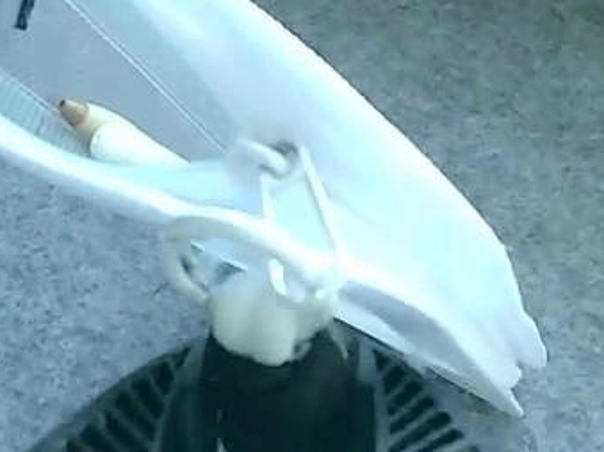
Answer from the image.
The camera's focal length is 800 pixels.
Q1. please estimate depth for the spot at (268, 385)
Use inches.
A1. It's 4.4 in away.

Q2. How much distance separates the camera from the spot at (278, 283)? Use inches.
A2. It's roughly 4.3 in from the lens.

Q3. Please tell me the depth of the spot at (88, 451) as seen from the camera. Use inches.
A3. The spot at (88, 451) sits about 3.9 in away.

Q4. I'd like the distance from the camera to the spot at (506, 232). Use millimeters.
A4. Estimated at 328 mm.

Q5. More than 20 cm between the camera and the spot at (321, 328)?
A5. no

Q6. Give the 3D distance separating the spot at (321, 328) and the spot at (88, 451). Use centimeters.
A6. About 3.6 cm apart.

